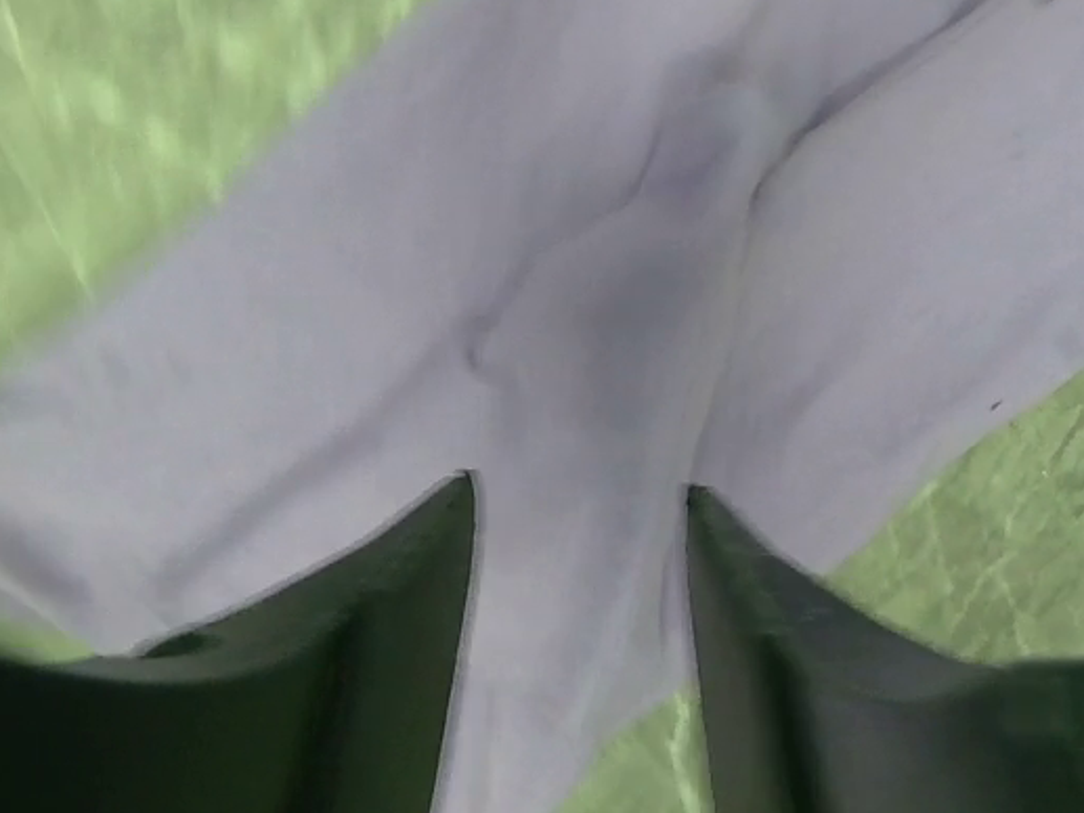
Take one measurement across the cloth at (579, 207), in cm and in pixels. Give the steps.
Physical size ≈ 21.7 cm
Edge pixels: (415, 16), (864, 540)
Size in pixels = √((864 - 415)² + (540 - 16)²) = 690 px
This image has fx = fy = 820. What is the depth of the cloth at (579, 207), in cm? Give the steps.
Distance = focal length · physical size / size in pixels = 820 · 21.7 / 690 = 25.8 cm
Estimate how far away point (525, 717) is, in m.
0.278
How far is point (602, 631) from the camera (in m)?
0.276
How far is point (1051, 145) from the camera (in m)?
0.263
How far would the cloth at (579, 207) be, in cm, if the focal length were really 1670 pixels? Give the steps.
Distance = focal length · physical size / size in pixels = 1670 · 21.7 / 690 = 52.5 cm
